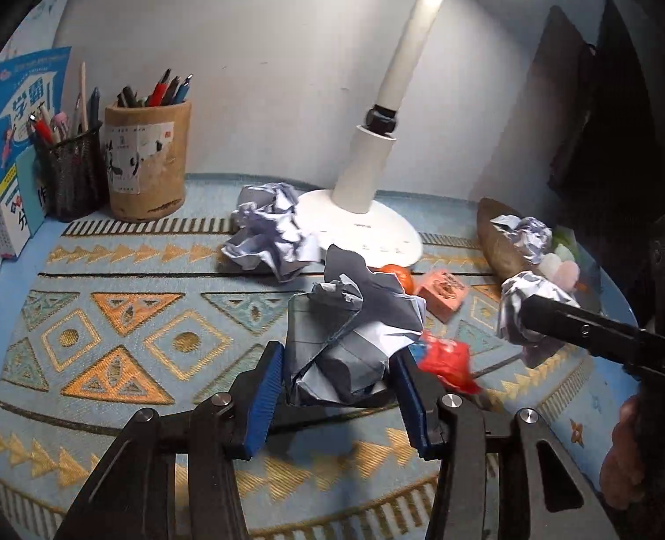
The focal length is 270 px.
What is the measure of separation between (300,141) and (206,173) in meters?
0.130

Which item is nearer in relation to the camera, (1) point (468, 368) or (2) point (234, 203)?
(1) point (468, 368)

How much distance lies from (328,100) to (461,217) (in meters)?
0.326

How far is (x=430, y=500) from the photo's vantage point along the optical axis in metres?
0.116

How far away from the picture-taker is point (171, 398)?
0.424 ft

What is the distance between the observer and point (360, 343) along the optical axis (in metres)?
0.108

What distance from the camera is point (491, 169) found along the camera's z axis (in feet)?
1.429

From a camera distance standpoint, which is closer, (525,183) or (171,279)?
(171,279)

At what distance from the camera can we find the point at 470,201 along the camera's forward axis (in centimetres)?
48.0

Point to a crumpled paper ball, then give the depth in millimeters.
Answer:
[351, 337], 111 millimeters

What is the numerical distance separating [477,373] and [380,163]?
9.63 inches

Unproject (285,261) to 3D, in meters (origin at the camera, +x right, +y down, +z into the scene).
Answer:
(-0.037, -0.007, 0.212)

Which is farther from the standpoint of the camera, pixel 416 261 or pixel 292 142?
pixel 292 142

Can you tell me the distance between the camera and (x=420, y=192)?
437mm

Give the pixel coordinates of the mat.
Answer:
(118, 319)

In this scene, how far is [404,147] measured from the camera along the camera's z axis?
37.0 cm

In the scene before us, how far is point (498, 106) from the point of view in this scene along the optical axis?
341 mm

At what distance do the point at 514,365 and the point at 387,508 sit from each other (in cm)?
20.3

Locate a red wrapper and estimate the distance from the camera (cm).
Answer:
(448, 363), 18.2 cm

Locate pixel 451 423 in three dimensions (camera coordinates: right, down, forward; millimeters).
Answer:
(36, 47, 67)
